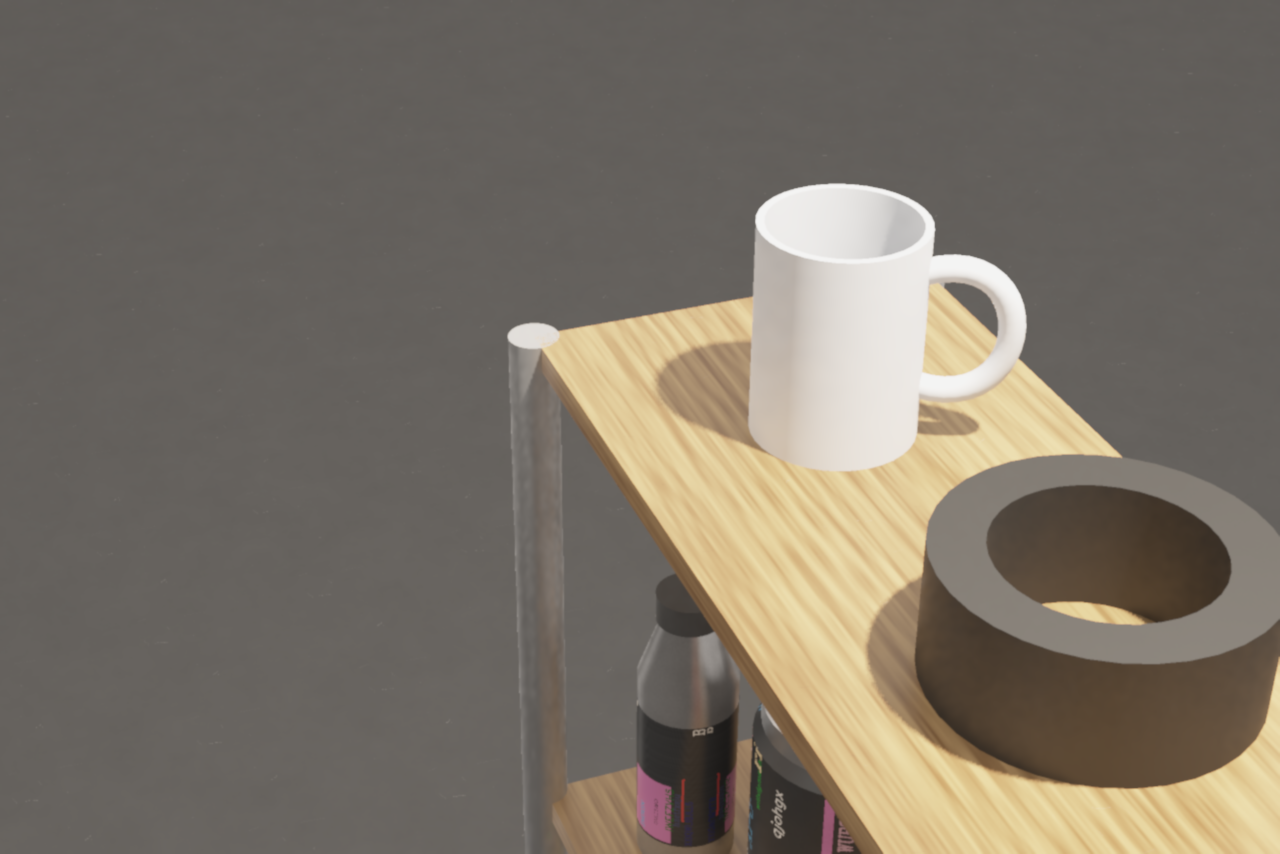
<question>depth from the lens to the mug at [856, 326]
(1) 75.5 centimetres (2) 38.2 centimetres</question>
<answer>(1) 75.5 centimetres</answer>
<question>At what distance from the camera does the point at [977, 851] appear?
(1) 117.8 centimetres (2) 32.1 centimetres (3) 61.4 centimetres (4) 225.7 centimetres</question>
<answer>(3) 61.4 centimetres</answer>
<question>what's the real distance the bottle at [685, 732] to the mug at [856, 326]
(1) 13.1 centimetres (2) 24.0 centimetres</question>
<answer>(2) 24.0 centimetres</answer>
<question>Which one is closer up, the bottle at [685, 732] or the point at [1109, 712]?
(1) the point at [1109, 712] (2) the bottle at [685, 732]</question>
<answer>(1) the point at [1109, 712]</answer>
